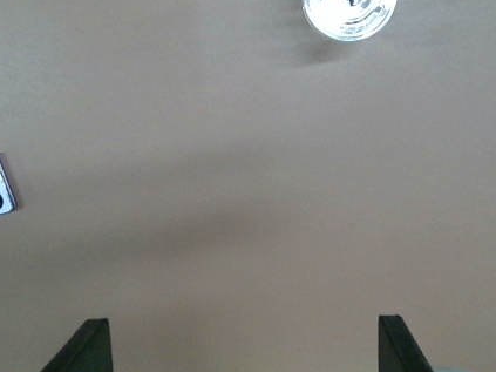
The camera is 0.634 metres above the table.
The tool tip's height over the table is 0.483 metres.
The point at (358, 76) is 0.000 metres above the table.
